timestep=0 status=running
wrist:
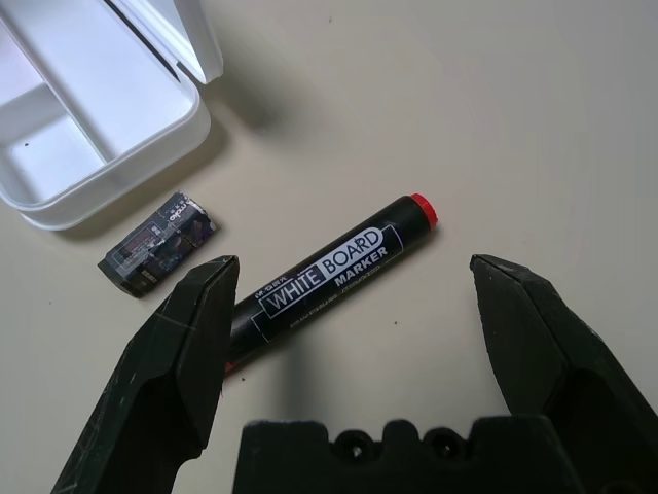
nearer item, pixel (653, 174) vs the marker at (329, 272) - The marker at (329, 272).
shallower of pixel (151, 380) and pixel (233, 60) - Pixel (151, 380).
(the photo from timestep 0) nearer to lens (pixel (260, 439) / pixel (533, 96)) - Pixel (260, 439).
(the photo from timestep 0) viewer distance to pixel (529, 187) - 168 millimeters.
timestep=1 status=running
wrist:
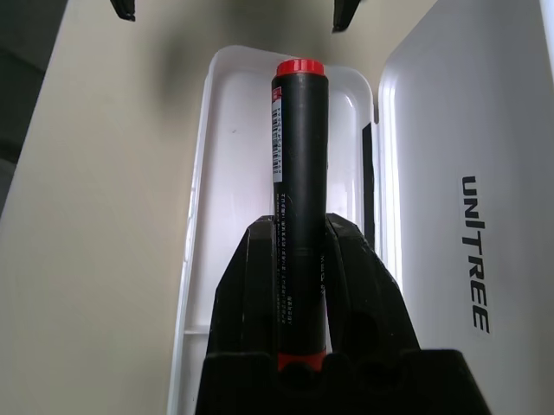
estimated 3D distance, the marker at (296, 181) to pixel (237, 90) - 93 millimeters.
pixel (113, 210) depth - 154 millimeters.
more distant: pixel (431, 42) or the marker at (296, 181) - Pixel (431, 42).
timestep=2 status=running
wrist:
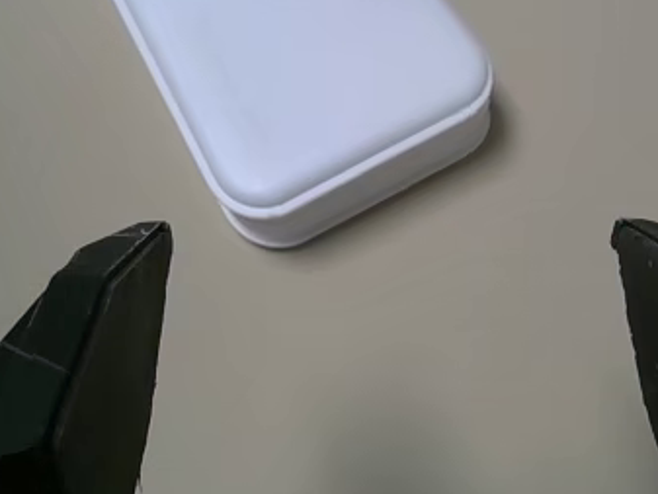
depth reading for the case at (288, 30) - 226 millimeters.
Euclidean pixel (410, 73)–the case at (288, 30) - 40 millimeters.
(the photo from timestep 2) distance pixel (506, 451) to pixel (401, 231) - 67 millimeters.
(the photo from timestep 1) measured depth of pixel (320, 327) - 106 millimeters.
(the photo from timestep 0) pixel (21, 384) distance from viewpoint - 149 millimeters.
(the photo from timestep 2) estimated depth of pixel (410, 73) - 217 millimeters.
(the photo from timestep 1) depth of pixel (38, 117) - 155 millimeters.
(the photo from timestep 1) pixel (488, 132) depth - 112 millimeters.
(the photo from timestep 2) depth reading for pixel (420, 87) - 215 millimeters.
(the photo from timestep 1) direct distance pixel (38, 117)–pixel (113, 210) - 56 millimeters.
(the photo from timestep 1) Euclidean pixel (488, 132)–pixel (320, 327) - 84 millimeters.
